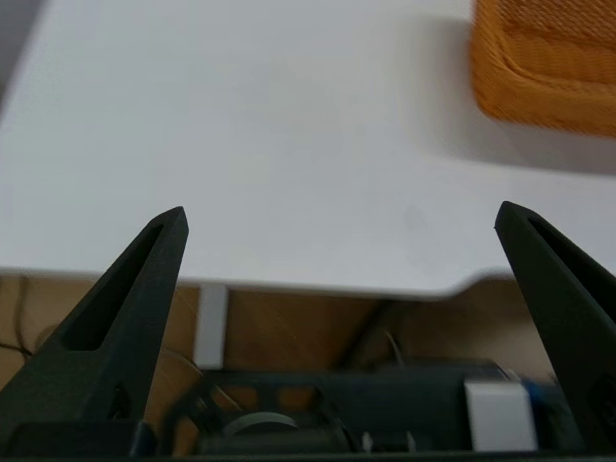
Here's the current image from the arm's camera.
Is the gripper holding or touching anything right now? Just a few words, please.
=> Nothing, the jaws are open and empty.
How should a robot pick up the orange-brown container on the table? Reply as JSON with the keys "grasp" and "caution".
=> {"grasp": "pinch one side wall at the rim", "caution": "squeeze gently and keep it level in case there is something inside"}
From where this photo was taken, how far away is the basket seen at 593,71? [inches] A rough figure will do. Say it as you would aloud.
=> Nineteen inches
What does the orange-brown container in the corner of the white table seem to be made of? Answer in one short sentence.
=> It looks like it is made of woven wicker or plastic shaped to look like it.
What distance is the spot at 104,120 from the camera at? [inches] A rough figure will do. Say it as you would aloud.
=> Fifteen inches
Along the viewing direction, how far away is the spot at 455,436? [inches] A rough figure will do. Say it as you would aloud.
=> Thirteen inches
